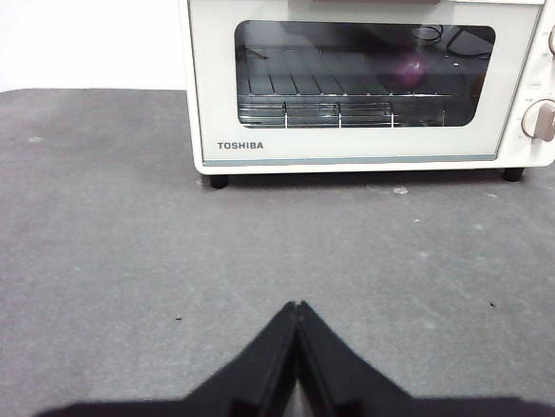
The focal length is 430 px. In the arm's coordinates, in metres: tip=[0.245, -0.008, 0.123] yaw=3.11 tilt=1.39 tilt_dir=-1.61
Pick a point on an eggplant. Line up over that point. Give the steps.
Eggplant: at (410, 69)
Going straight down, the gripper lands: below the image
Offset right in the image: about 0.097 m
Offset up in the image: about 0.309 m
Image right, in the arm's axes = (cos(yaw), sin(yaw)) = (cos(3.11), sin(3.11)) = (-1.000, 0.032)
Image up, in the arm's axes = (-sin(yaw), cos(yaw)) = (-0.032, -1.000)
Move = offset right * image right + offset up * image up = 0.097 * (-1.000, 0.032) + 0.309 * (-0.032, -1.000) = (-0.107, -0.306) m
Goal = tip + move = (0.245, -0.008) + (-0.107, -0.306) = (0.138, -0.314) m
Distance to move = sqrt((-0.107)^2 + (-0.306)^2) = 0.324 m
Lined up to begin with (within 0.02 m)? 0.324 >= 0.02, so no
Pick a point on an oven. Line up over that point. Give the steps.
Oven: at (384, 85)
Going straight down, the gripper lands: below the image
Offset right in the image: about 0.077 m
Offset up in the image: about 0.308 m
Image right, in the arm's axes = (cos(yaw), sin(yaw)) = (cos(3.11), sin(3.11)) = (-1.000, 0.032)
Image up, in the arm's axes = (-sin(yaw), cos(yaw)) = (-0.032, -1.000)
Move = offset right * image right + offset up * image up = 0.077 * (-1.000, 0.032) + 0.308 * (-0.032, -1.000) = (-0.087, -0.306) m
Goal = tip + move = (0.245, -0.008) + (-0.087, -0.306) = (0.158, -0.314) m
Distance to move = sqrt((-0.087)^2 + (-0.306)^2) = 0.318 m
Lined up to begin with (within 0.02 m)? 0.318 >= 0.02, so no
